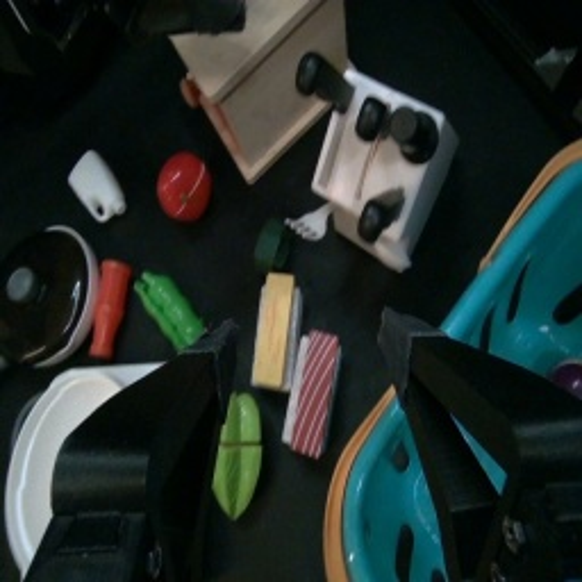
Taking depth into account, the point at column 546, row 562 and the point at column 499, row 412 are 21 mm apart.
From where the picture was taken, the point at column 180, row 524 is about 100 mm away.
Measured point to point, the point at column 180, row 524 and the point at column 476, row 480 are 86 mm apart.
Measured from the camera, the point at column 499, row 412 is 76 mm away.
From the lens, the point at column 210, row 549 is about 306 mm away.
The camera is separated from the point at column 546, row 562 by 65 mm.
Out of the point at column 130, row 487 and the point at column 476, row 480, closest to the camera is the point at column 130, row 487.
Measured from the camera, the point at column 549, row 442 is 71 mm away.
